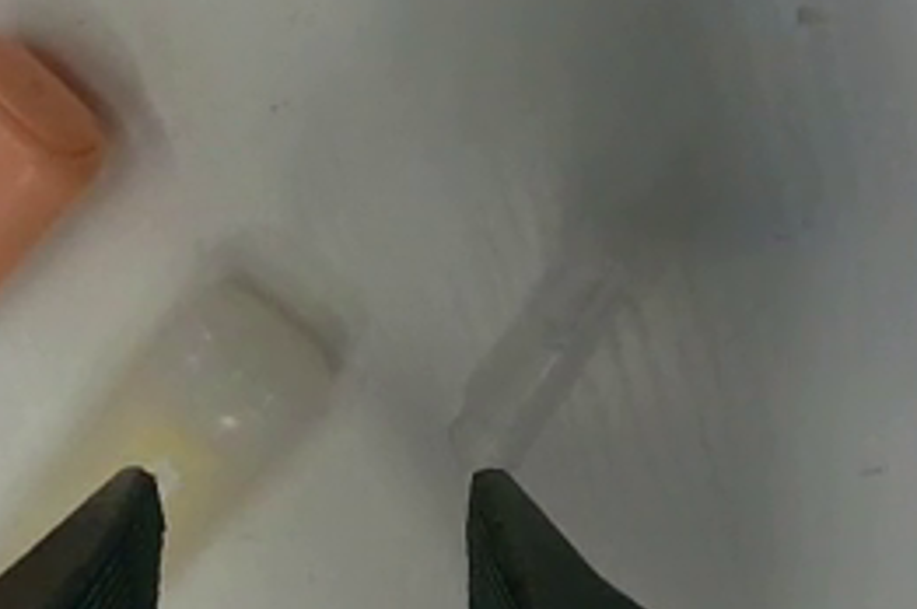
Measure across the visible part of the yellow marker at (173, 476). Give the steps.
Physical size: about 2.3 cm
Edge pixels: (100, 413), (222, 519)
Size in the image = sqrt((222 - 100)^2 + (519 - 413)^2) = 162 px
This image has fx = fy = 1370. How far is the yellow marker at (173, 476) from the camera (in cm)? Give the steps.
Distance from the camera = focal length * physical size / size in the image = 1370 * 2.3 / 162 = 19.5 cm
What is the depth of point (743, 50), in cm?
14.5
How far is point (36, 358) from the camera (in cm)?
19.8
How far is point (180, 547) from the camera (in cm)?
19.4
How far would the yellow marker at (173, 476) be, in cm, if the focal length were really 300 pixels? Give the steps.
Distance from the camera = focal length * physical size / size in the image = 300 * 2.3 / 162 = 4.3 cm
